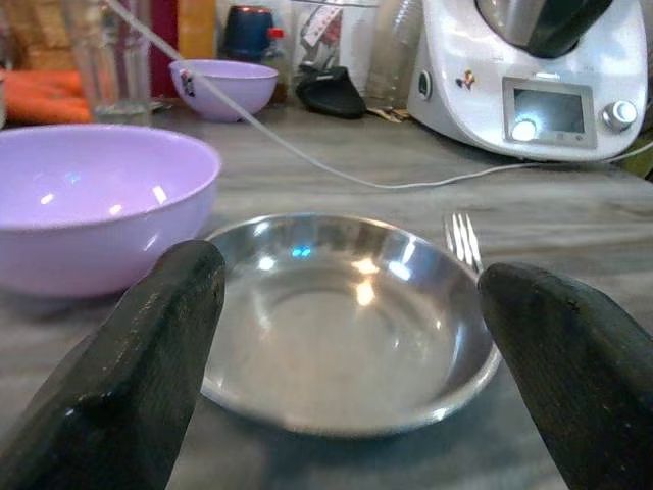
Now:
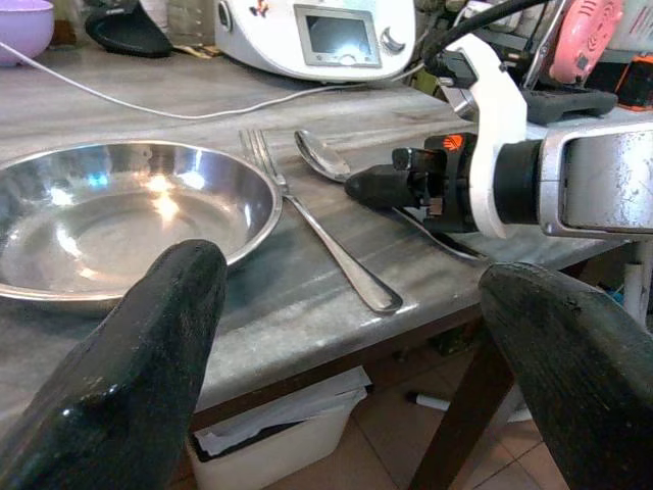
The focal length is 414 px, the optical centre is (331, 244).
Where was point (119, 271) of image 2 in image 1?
[307, 363]
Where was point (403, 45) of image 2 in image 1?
[628, 124]
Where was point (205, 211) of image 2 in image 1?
[404, 308]
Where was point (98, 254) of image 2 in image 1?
[289, 336]
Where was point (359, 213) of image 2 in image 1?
hidden
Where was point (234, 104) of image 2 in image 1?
[425, 175]
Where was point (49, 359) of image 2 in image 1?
[234, 468]
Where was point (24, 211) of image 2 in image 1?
[233, 276]
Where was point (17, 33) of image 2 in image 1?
[246, 95]
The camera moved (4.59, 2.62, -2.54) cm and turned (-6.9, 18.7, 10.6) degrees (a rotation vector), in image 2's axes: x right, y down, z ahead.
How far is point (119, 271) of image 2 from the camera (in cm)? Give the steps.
Match in image 1: (307, 363)
Lens distortion: small
Without the rotation = (307, 363) rotated by (6.9, -18.7, -10.6) degrees = (187, 332)
Parallax in x = 187 - 119 = 68 px
Pixels from centre = 187 - 331 = -144 px
Depth = (focal length * move right - pixels from centre * move ahead) / parallax = (414 * 4.59 - (-144) * (-2.54)) / 68 = (1900.26 - 365.76) / 68 = 1534.5 / 68 = 22.6 cm
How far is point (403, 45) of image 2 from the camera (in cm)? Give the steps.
Match in image 1: (628, 124)
Lens distortion: small
Without the rotation = (628, 124) rotated by (6.9, -18.7, -10.6) degrees = (439, 54)
Parallax in x = 439 - 403 = 36 px
Pixels from centre = 439 - 331 = 108 px
Depth = (focal length * move right - pixels from centre * move ahead) / parallax = (414 * 4.59 - 108 * (-2.54)) / 36 = (1900.26 - (-274.32)) / 36 = 2174.58 / 36 = 60.4 cm
